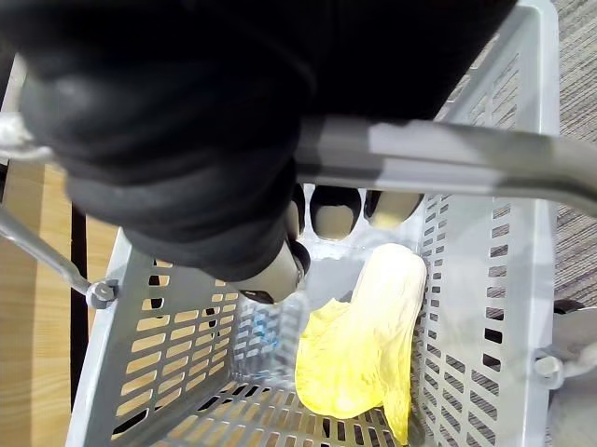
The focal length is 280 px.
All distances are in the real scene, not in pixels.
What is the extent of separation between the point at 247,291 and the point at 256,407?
9.74 inches

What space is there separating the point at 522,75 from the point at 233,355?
36.4cm

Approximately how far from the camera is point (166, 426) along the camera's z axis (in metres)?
0.23

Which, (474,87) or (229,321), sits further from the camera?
(229,321)

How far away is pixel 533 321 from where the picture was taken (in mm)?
130

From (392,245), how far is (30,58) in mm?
288

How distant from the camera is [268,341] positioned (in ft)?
1.11

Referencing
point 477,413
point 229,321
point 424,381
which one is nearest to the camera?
point 477,413

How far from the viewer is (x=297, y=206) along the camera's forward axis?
91 mm

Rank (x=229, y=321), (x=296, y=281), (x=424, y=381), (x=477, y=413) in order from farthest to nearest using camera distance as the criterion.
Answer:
(x=229, y=321), (x=424, y=381), (x=477, y=413), (x=296, y=281)

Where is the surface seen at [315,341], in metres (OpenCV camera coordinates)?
(0.027, 0.115, 0.302)

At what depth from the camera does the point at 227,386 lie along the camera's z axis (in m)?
0.32

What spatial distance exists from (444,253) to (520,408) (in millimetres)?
134

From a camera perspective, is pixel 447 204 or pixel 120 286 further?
pixel 447 204

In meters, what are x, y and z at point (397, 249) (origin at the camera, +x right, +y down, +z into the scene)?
(0.108, 0.015, 0.284)

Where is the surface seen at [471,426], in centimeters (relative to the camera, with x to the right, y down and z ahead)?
(11.1, 11.8, 17.1)

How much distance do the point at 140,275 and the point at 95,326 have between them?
3.9 cm

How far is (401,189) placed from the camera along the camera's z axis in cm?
6.3

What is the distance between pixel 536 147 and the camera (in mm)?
57

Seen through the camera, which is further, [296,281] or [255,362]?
[255,362]

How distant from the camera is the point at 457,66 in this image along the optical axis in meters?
0.06

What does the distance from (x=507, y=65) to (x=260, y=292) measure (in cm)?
21.5

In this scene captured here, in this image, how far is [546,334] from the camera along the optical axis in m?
0.13
